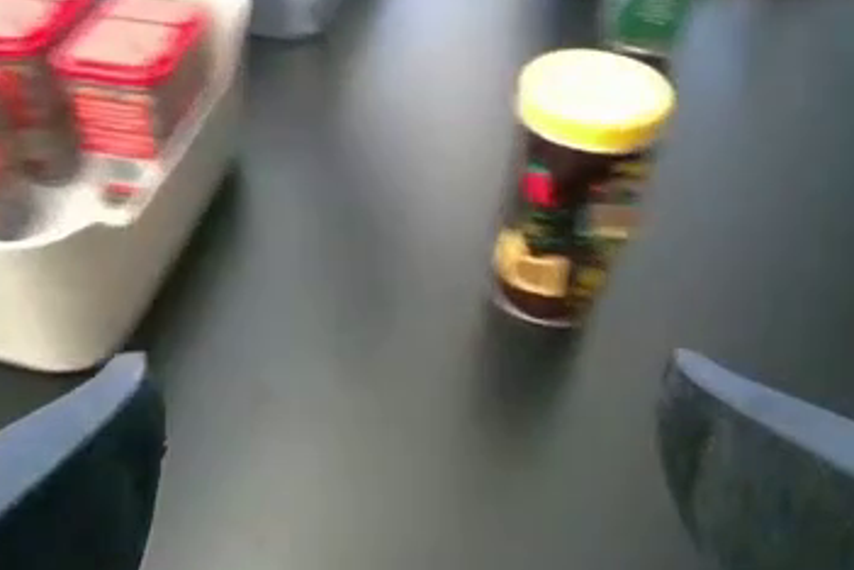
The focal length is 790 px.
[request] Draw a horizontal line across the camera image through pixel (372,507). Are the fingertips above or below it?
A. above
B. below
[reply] A.
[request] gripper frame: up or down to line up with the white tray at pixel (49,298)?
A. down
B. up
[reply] A.
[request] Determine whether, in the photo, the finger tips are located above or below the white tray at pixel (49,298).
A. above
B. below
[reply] B.
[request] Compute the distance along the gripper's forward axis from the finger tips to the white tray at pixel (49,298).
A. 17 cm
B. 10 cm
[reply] A.
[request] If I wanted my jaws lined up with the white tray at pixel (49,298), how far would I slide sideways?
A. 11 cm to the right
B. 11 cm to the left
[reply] B.
